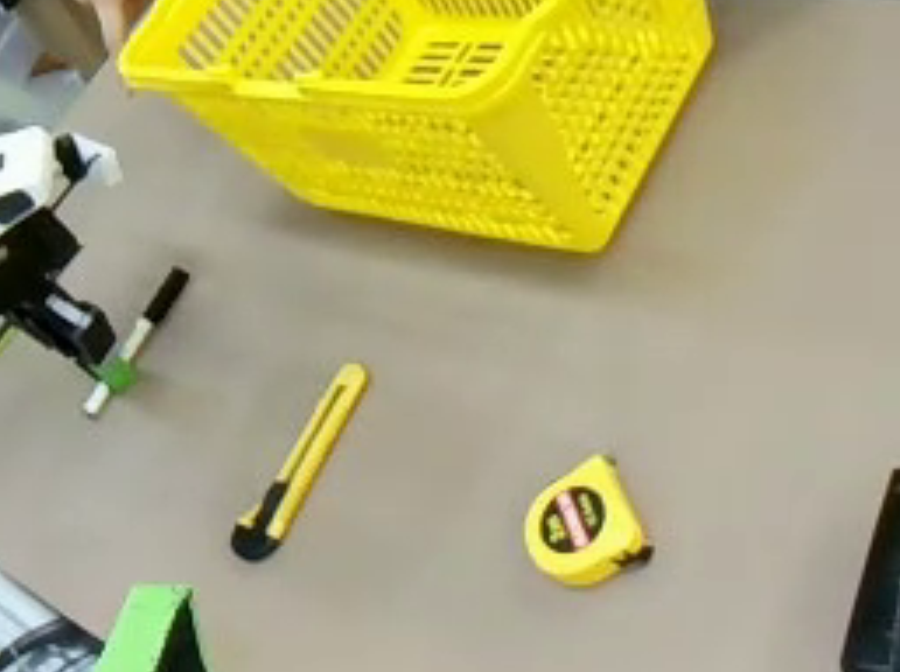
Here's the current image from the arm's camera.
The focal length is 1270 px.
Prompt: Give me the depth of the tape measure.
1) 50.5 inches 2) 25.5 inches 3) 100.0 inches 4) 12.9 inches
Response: 2)

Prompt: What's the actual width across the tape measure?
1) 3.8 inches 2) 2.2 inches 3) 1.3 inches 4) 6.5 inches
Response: 2)

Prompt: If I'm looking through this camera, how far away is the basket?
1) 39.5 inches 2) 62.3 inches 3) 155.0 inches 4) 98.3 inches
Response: 1)

